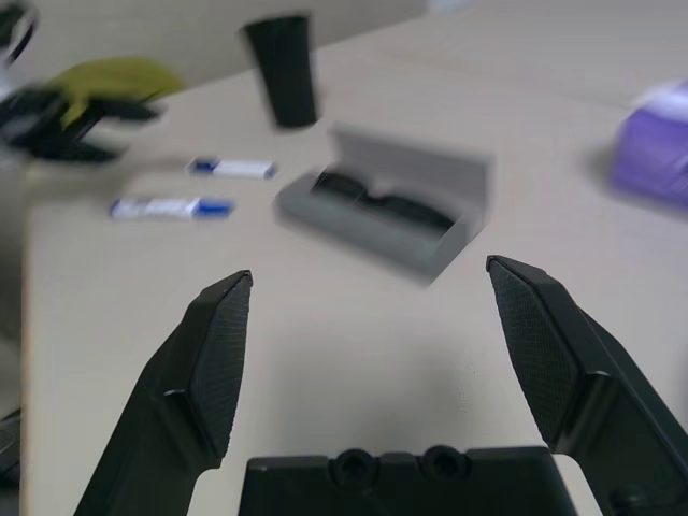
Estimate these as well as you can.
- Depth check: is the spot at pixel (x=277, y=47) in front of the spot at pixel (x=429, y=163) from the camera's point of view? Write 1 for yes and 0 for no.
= 0
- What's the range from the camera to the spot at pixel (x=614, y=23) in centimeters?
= 64
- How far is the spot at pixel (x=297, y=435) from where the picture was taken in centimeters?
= 23
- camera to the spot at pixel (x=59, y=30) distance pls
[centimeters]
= 82
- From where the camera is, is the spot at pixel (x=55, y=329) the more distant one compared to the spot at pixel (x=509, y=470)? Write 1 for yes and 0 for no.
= 1
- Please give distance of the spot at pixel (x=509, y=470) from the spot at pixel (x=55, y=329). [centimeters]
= 33
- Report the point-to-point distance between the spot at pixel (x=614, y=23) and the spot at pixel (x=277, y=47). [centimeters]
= 54
